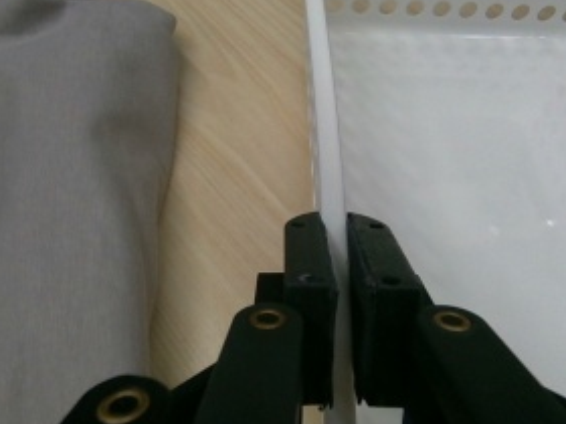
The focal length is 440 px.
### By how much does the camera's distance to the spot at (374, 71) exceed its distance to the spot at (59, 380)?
3.6 inches

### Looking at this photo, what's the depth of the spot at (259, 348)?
2.4 inches

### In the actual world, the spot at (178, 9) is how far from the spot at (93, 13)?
2.7 inches

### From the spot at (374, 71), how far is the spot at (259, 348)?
7.8 inches

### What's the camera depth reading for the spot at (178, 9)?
10.4 inches

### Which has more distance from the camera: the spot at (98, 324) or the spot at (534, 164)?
The spot at (534, 164)

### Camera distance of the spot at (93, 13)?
8.2 inches

